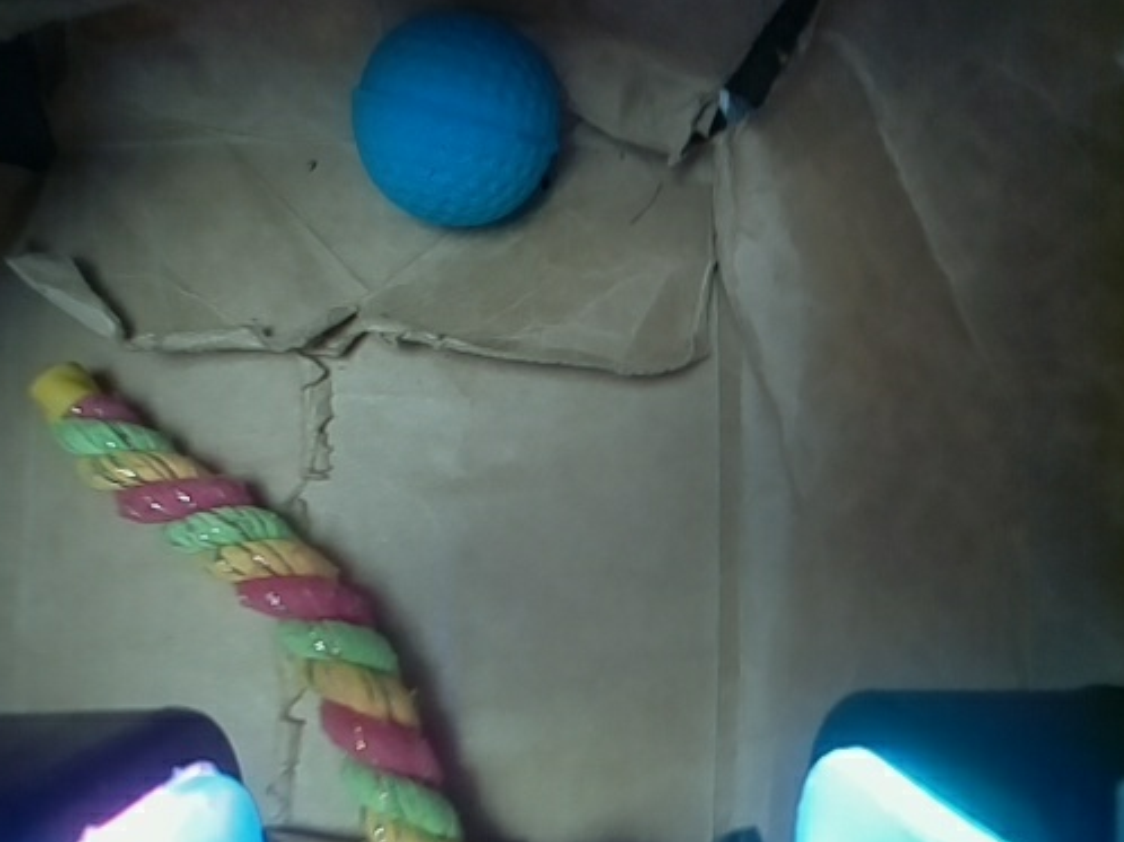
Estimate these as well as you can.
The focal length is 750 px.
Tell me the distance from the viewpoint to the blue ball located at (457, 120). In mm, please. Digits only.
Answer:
136
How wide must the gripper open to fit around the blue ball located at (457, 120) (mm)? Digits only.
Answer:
40
